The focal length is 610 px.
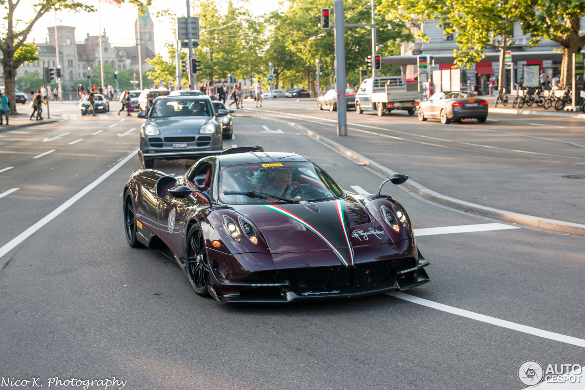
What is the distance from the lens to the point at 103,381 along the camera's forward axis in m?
3.71

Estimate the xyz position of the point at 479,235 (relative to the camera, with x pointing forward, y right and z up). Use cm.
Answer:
(792, 242, -52)

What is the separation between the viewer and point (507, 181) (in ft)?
39.4

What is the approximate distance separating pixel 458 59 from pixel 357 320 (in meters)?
36.4

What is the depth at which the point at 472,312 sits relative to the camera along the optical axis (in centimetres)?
491

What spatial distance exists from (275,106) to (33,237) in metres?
46.5

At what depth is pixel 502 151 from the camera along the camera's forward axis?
17812 mm

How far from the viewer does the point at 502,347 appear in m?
4.17

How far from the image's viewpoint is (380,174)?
14.2 meters

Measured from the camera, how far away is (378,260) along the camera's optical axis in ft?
16.4

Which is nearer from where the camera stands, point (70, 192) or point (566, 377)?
point (566, 377)

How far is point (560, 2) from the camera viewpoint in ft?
81.8

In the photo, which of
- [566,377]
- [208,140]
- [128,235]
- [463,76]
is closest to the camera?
[566,377]

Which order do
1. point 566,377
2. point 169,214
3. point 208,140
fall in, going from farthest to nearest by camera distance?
point 208,140 > point 169,214 > point 566,377

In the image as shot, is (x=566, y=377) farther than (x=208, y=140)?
No

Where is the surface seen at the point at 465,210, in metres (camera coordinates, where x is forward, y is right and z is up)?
(9.68, 2.74, -0.25)

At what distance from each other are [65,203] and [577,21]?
1177 inches

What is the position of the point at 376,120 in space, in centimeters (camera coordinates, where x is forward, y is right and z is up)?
(3234, 446, 391)

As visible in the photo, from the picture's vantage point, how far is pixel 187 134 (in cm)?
1498

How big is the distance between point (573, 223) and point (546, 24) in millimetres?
26395

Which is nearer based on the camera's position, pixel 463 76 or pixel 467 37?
pixel 467 37

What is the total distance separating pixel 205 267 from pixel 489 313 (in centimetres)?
236

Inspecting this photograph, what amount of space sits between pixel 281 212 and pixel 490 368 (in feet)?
7.35
